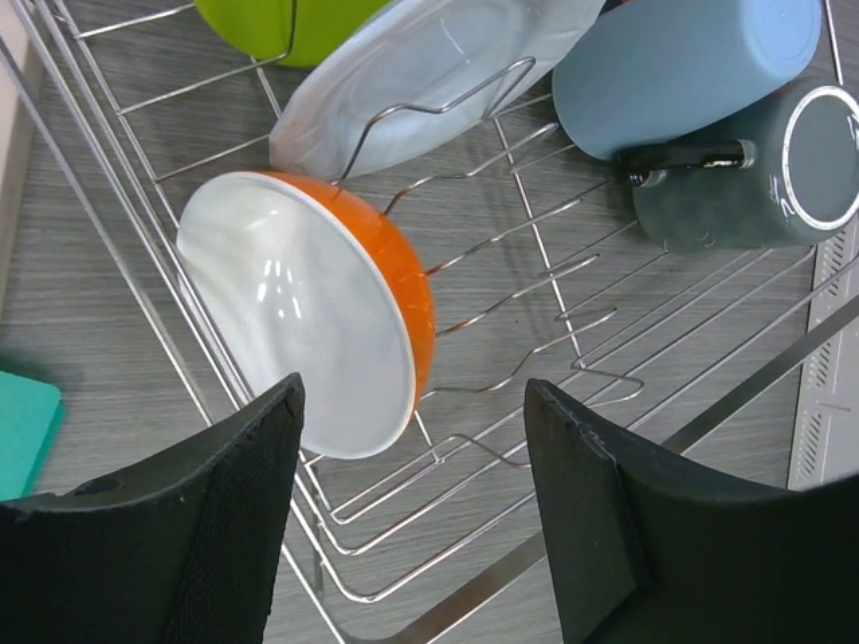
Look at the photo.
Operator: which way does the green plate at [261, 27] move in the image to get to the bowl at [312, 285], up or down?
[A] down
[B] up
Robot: A
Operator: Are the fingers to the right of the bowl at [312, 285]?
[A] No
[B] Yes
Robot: B
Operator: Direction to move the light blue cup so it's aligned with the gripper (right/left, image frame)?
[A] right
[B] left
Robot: B
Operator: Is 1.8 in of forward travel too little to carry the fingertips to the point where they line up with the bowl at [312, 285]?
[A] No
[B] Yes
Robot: B
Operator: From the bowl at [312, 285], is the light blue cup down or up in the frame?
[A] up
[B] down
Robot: A
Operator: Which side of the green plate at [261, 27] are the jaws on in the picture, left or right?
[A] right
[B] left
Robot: A
